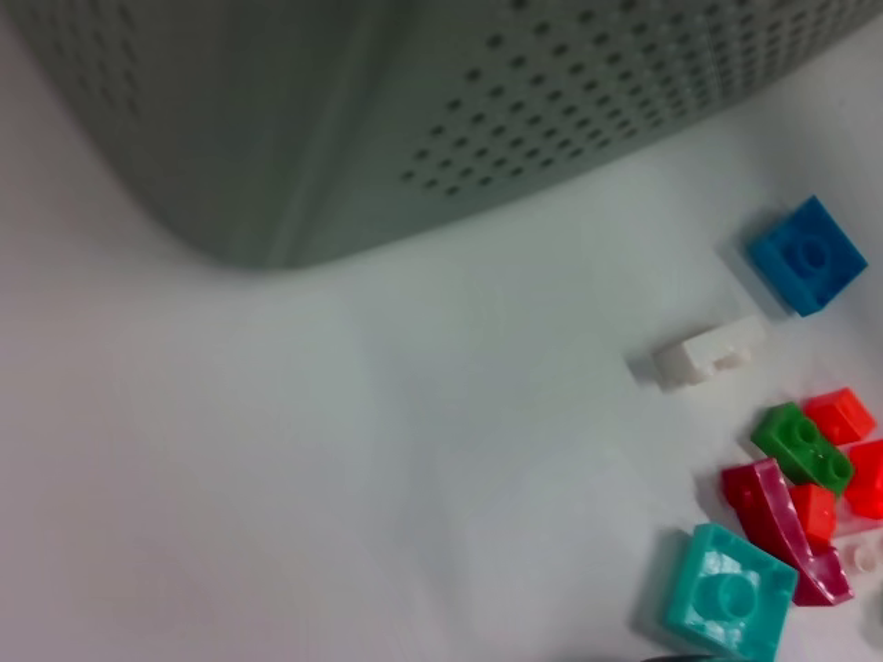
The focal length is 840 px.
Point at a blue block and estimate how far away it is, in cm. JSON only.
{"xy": [805, 255], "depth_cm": 29.5}
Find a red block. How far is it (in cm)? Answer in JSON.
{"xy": [838, 413], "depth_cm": 27.4}
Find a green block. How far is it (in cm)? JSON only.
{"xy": [787, 435], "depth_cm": 27.1}
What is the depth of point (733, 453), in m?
0.27
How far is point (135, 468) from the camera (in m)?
0.21
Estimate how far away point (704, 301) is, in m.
0.29
